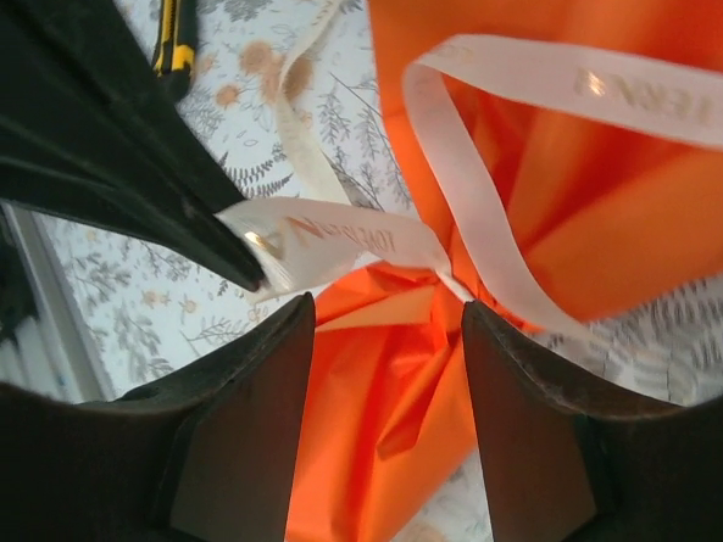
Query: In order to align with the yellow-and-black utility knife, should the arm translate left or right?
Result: Left.
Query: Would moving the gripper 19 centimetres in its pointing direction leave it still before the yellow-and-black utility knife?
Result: Yes.
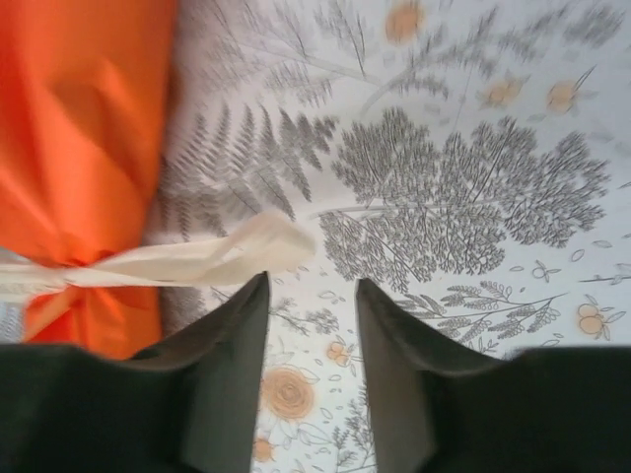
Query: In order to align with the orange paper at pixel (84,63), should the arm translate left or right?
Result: Left.
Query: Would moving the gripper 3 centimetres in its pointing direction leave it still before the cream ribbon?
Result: Yes.
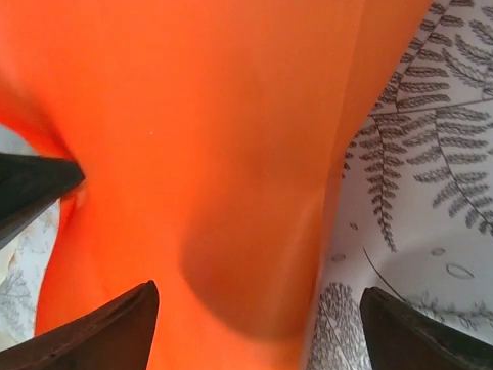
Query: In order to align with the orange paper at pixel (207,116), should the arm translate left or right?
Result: Left.
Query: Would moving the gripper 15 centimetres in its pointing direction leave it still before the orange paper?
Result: No.
